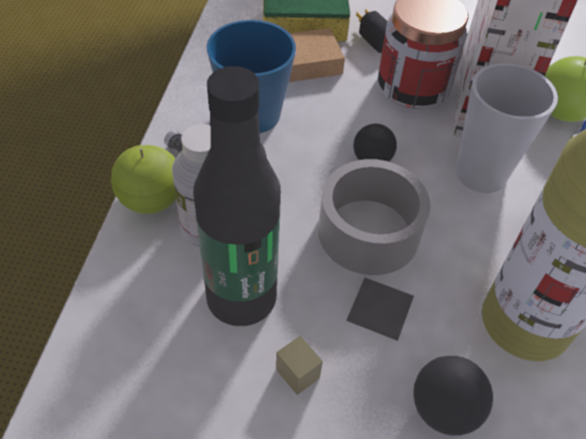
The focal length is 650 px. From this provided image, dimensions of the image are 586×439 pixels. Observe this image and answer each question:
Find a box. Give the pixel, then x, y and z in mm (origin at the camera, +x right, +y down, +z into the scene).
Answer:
(316, 55), at (26, -181, 718)

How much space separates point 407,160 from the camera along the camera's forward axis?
65.7 centimetres

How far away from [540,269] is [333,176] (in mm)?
199

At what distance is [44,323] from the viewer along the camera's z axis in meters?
1.252

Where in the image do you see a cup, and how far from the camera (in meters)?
[256,56], 0.672 meters

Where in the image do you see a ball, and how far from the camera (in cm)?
[374, 143], 61.7 cm

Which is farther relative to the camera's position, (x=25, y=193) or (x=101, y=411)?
(x=25, y=193)

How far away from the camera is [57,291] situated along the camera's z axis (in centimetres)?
129.7

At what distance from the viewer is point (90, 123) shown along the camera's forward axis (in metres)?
1.592

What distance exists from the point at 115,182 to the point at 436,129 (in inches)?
13.20

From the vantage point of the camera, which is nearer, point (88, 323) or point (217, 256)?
point (217, 256)

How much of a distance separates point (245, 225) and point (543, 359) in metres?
0.275

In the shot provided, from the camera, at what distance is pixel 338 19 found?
0.747m

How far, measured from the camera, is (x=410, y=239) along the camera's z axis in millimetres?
541

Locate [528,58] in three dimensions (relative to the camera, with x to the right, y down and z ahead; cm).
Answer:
(21.4, -14.6, 59.0)

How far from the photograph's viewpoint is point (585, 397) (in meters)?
0.508

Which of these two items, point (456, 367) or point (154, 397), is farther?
point (154, 397)

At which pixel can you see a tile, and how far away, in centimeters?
[380, 308], 54.6 centimeters

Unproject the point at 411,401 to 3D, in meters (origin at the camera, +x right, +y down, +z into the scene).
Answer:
(0.091, 0.140, 0.500)

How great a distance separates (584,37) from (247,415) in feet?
2.038

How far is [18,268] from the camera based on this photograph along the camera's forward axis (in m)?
1.327
